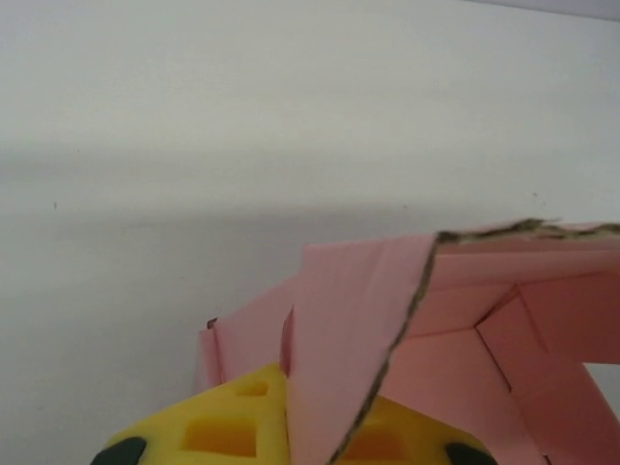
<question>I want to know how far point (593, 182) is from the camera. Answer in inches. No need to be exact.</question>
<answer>It's about 14 inches away.</answer>
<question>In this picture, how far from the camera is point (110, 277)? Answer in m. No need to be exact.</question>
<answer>The depth is 0.20 meters.</answer>
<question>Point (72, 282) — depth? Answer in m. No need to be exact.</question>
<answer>Maybe 0.20 meters.</answer>
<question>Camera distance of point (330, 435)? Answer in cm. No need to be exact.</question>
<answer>Close to 6 centimeters.</answer>
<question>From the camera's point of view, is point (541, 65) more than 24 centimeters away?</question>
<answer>yes</answer>
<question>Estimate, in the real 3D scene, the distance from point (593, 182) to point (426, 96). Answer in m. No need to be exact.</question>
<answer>Around 0.14 meters, point to point.</answer>
